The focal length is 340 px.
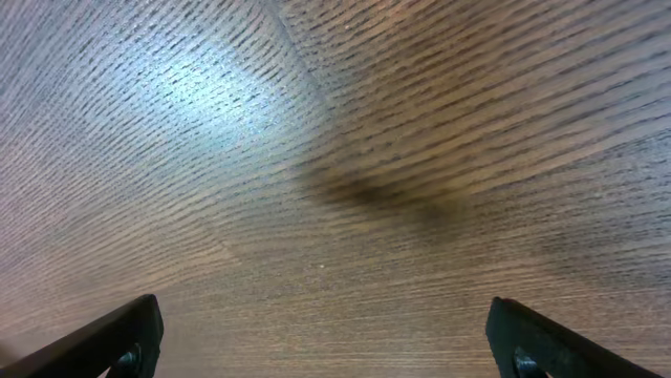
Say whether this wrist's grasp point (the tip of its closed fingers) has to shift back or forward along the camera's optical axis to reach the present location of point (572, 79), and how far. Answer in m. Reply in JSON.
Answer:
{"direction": "back", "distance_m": 0.017}

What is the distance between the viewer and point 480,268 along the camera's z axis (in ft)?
0.375

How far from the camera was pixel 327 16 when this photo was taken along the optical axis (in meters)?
0.087

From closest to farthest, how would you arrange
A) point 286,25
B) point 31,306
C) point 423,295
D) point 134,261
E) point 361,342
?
point 286,25 → point 423,295 → point 361,342 → point 134,261 → point 31,306

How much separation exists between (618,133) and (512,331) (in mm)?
54

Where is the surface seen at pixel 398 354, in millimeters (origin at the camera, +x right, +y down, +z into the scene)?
(30, 75, 154)

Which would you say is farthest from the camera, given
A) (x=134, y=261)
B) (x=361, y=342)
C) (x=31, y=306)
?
(x=31, y=306)

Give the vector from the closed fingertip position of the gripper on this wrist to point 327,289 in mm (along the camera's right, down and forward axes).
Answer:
(-2, 8, 49)

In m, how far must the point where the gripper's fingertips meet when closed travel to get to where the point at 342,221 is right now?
0.035

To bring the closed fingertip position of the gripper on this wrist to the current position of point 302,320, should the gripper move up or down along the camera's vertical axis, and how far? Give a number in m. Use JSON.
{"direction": "down", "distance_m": 0.028}

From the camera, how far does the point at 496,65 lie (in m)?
0.081

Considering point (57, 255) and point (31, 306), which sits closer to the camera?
point (57, 255)

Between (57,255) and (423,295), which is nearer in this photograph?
(423,295)

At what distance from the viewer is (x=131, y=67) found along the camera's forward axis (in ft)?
0.374

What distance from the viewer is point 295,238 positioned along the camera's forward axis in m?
0.134

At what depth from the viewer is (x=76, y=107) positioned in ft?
0.433

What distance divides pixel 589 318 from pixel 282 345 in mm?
137

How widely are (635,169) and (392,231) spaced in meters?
0.067

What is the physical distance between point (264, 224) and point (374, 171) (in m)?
0.052

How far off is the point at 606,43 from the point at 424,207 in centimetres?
6.0

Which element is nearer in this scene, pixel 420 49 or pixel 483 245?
pixel 420 49

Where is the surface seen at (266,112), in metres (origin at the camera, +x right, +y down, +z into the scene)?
(-0.021, -0.024, 0.107)

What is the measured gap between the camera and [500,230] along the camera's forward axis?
10.4 centimetres

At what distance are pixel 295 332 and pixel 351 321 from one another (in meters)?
0.035

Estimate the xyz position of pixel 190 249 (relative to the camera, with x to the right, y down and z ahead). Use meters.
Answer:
(-0.067, 0.029, 0.159)

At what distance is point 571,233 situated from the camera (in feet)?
0.321

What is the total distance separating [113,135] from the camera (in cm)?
13.4
